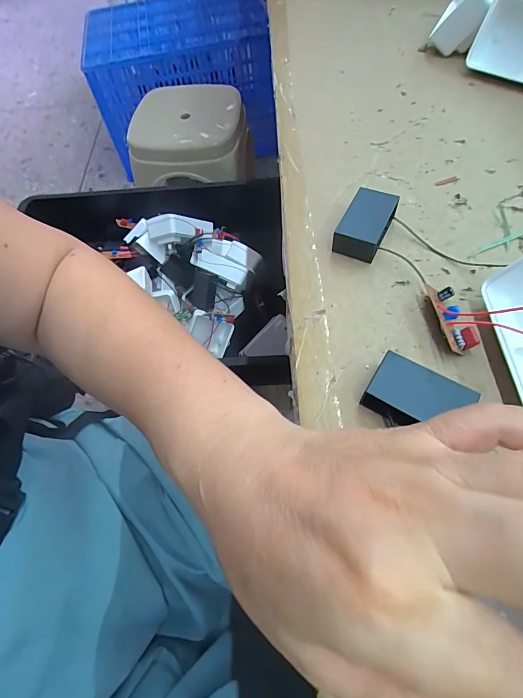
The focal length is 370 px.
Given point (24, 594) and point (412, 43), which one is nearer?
point (24, 594)

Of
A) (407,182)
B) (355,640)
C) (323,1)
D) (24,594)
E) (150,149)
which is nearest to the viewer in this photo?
(355,640)

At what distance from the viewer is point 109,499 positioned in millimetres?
316

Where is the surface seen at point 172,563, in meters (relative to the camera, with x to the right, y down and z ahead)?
(-0.083, 0.201, 0.349)

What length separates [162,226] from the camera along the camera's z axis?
51.4 cm

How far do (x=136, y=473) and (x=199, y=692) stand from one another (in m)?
0.212

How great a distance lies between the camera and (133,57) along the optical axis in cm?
133.2

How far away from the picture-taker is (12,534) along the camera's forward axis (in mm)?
245

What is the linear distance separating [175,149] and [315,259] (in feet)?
2.644

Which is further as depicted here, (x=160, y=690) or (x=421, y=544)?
(x=160, y=690)

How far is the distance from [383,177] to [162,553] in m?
0.375

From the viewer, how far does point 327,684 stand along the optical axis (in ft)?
0.350

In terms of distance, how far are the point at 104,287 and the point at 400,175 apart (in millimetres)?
231

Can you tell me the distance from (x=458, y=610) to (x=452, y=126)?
35.2 cm

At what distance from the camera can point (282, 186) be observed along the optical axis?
0.956ft

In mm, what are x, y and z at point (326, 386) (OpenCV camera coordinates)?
(36, 21, 207)

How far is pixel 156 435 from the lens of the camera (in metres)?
0.161

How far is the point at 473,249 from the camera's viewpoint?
0.243 meters

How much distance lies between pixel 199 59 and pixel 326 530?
1.629 m

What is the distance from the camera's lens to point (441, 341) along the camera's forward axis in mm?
211

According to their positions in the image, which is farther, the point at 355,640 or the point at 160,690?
the point at 160,690

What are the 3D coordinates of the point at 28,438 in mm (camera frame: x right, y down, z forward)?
(-190, 73, 304)

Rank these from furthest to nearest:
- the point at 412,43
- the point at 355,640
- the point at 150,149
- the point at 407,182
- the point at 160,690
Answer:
1. the point at 150,149
2. the point at 412,43
3. the point at 160,690
4. the point at 407,182
5. the point at 355,640
